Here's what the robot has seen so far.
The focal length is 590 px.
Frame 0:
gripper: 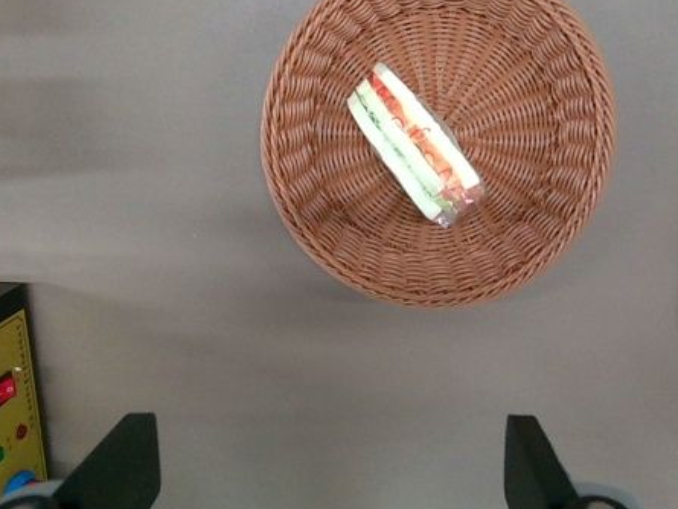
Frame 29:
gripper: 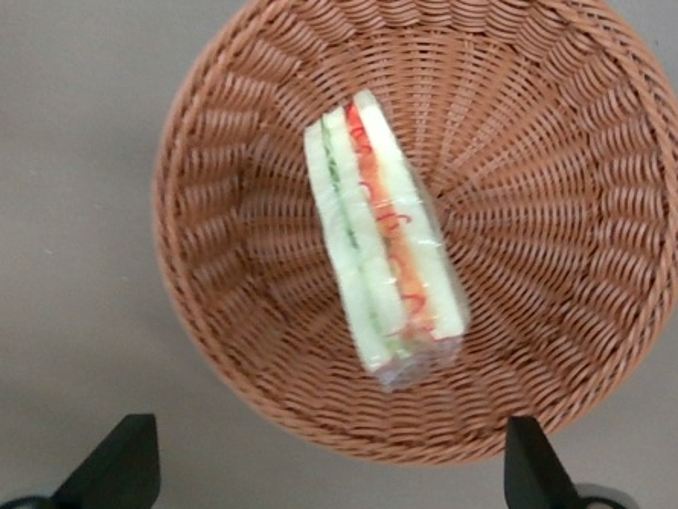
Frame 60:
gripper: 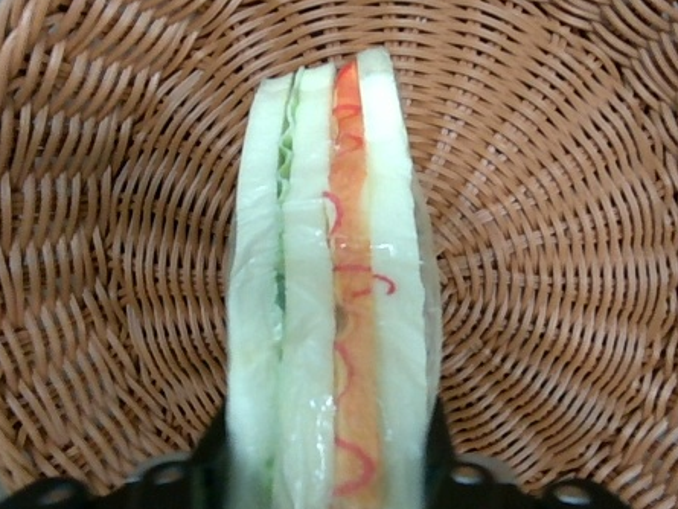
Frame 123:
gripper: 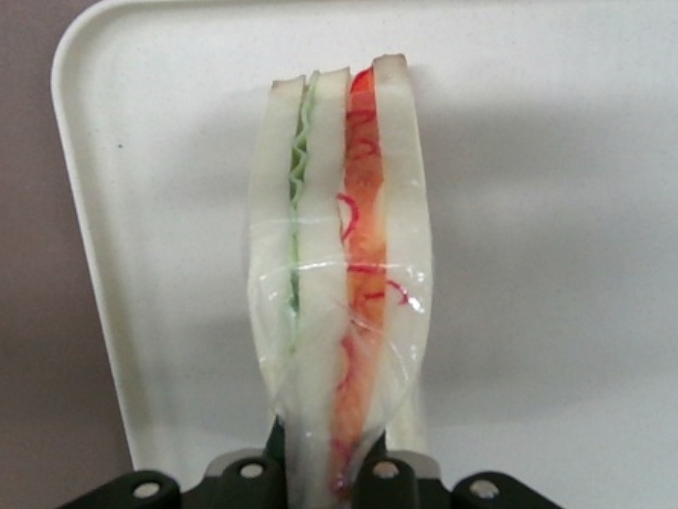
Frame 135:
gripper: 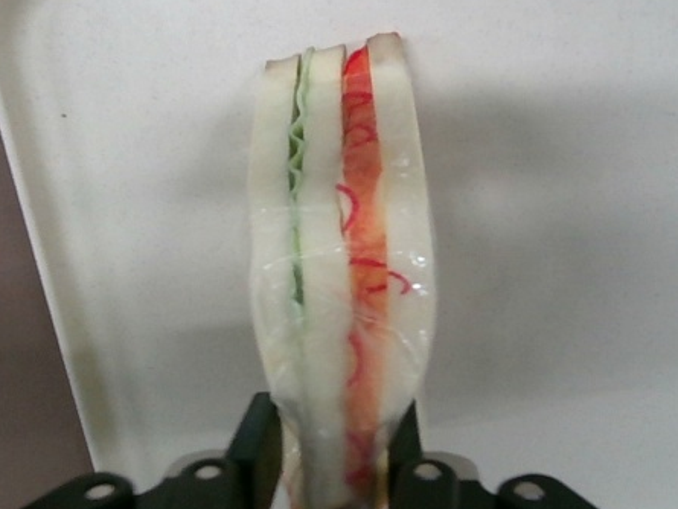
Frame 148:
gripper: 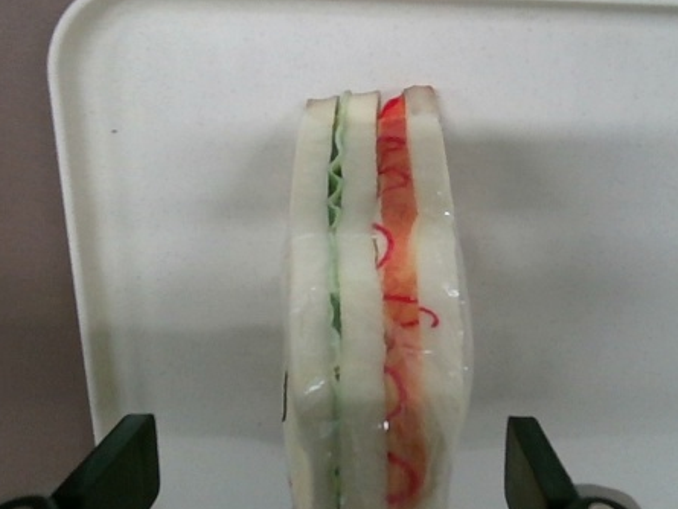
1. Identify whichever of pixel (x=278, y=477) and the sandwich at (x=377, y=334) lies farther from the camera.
Pixel (x=278, y=477)
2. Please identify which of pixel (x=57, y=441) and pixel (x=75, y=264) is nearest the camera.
Pixel (x=75, y=264)
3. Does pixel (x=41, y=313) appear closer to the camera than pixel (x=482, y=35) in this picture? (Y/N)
N
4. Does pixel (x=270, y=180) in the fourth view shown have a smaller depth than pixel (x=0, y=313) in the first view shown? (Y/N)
Y
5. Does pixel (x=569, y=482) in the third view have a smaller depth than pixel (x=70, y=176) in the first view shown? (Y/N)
Y
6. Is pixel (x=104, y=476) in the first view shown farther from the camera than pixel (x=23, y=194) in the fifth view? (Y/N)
N
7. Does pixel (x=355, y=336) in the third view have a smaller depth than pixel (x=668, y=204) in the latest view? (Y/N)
Y
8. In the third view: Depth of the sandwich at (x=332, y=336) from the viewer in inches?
Roughly 6 in
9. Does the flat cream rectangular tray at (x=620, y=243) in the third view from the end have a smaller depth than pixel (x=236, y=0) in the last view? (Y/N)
N
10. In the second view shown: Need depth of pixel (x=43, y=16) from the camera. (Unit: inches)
Roughly 14 in
